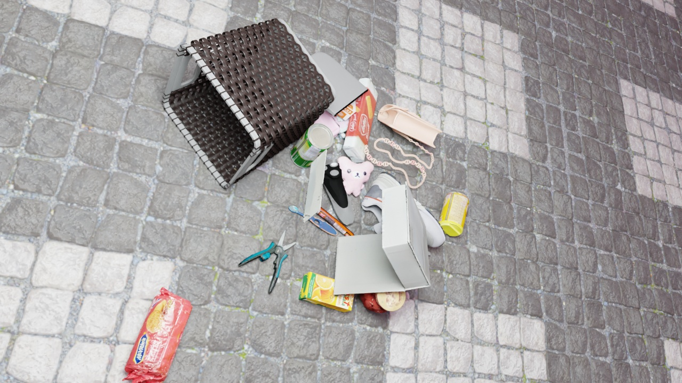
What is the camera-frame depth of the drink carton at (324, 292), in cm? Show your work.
Edge pixels: (301, 285), (353, 300)
True size across the line of sight ≈ 12.3 cm
Size in the image = sqrt((353 - 301)^2 + (300 - 285)^2) = 54 px
Focal length ≈ 490 px
Depth = focal length * true size / size in the image = 490 * 12.3 / 54 = 111.6 cm
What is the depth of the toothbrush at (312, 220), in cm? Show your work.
Edge pixels: (290, 205), (336, 234)
True size across the line of sight ≈ 13.0 cm
Size in the image = sqrt((336 - 290)^2 + (234 - 205)^2) = 54 px
Depth = focal length * true size / size in the image = 490 * 13.0 / 54 = 118.0 cm
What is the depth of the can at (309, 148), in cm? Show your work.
Edge pixels: (293, 162), (328, 128)
True size across the line of sight ≈ 11.7 cm
Size in the image = sqrt((328 - 293)^2 + (162 - 128)^2) = 49 px
Depth = focal length * true size / size in the image = 490 * 11.7 / 49 = 117.0 cm
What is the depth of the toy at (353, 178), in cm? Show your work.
Edge pixels: (347, 157), (347, 194)
True size across the line of sight ≈ 9.4 cm
Size in the image = 194 - 157 = 37 px
Depth = focal length * true size / size in the image = 490 * 9.4 / 37 = 124.5 cm
